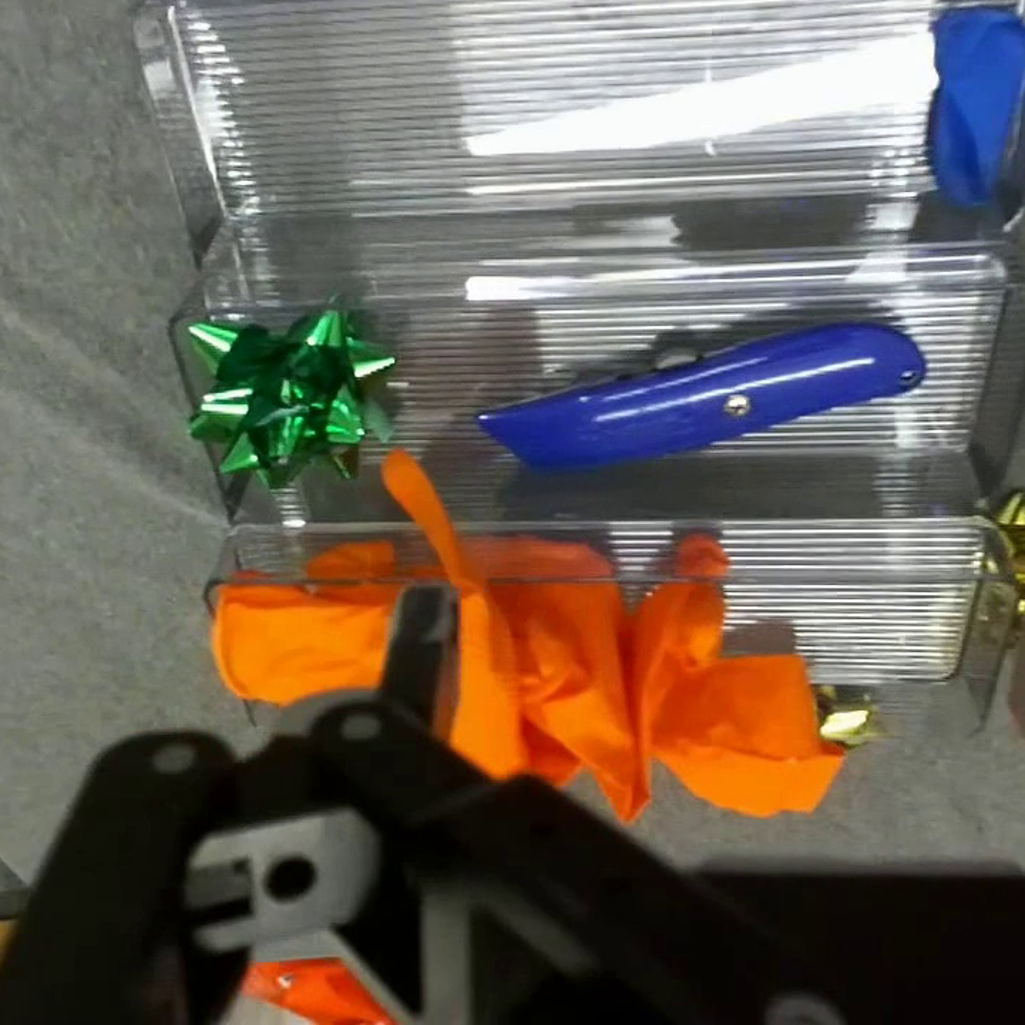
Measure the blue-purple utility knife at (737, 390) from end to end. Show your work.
True size ~ 12.9 cm
Opposite edges: (510, 450), (915, 345)
Size in pixels = sqrt((915 - 510)**2 + (450 - 345)**2) = 418 px
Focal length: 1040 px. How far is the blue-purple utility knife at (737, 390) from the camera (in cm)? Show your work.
Depth = focal length * true size / size in pixels = 1040 * 12.9 / 418 = 32.1 cm
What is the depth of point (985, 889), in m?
0.09
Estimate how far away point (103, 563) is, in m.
0.47
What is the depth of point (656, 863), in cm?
8.8
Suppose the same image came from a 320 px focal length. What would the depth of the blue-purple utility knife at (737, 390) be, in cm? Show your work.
Depth = focal length * true size / size in pixels = 320 * 12.9 / 418 = 9.9 cm
